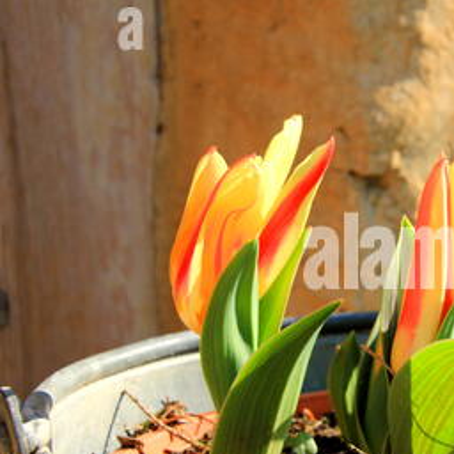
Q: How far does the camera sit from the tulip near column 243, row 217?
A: ~25.3 inches
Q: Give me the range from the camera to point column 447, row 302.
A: ~24.6 inches
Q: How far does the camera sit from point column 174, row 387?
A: ~29.5 inches
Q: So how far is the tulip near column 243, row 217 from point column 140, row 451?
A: ~4.3 inches
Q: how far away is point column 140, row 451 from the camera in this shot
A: ~27.2 inches
